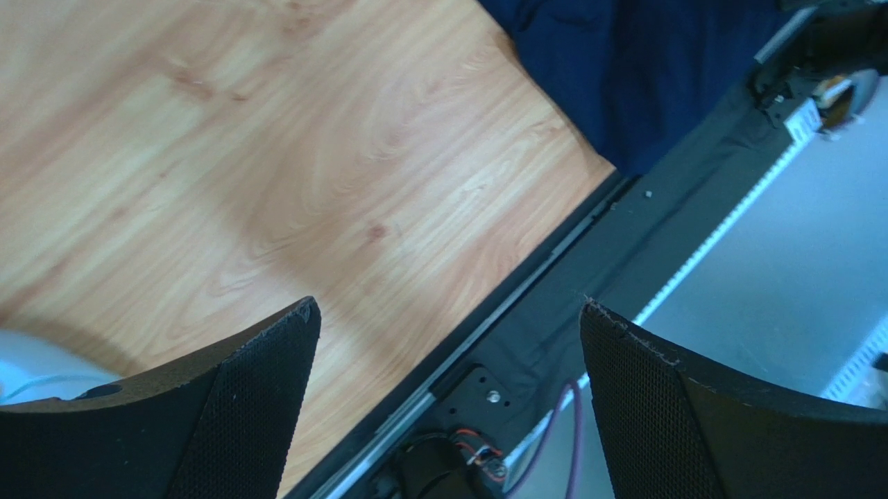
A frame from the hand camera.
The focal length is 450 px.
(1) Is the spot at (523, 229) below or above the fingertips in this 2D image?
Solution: above
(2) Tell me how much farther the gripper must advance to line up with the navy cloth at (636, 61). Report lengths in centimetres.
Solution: 31.7 centimetres
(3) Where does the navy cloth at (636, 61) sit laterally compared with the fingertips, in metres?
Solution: right 0.168 metres
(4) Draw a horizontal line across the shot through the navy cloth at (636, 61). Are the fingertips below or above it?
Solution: below
